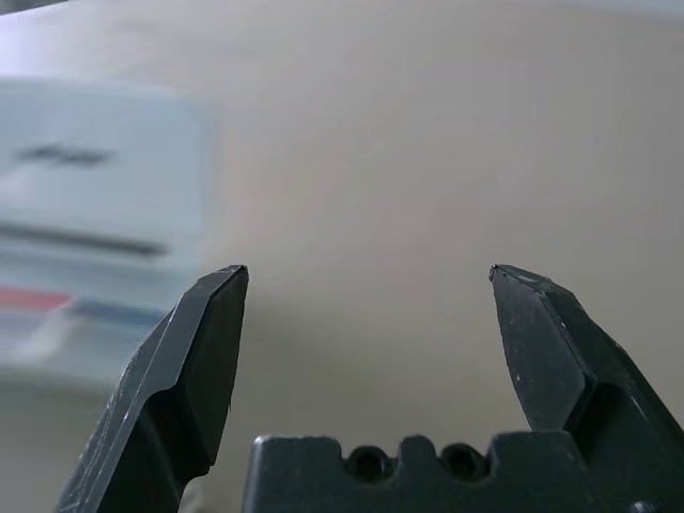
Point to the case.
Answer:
[97,213]

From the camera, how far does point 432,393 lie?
0.211 metres

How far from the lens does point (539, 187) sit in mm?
356

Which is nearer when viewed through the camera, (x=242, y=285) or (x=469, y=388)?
(x=242, y=285)

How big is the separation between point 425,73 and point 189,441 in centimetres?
56.1

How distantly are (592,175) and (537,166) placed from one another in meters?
0.048

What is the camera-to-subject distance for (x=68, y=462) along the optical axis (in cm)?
18.1

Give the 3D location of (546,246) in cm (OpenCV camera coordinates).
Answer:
(15.0, -0.7, 29.9)

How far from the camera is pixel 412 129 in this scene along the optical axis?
428 mm

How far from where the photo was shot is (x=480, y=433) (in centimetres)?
19.7

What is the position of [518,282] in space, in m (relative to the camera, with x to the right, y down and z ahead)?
(0.048, 0.007, 0.109)

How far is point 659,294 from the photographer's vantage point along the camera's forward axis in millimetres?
268

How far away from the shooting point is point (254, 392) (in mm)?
209

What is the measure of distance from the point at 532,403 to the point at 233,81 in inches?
19.80

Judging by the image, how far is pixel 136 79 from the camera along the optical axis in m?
0.498

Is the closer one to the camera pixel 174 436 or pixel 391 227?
pixel 174 436

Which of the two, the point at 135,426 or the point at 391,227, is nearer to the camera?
the point at 135,426

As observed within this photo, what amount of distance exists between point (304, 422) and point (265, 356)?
42 millimetres
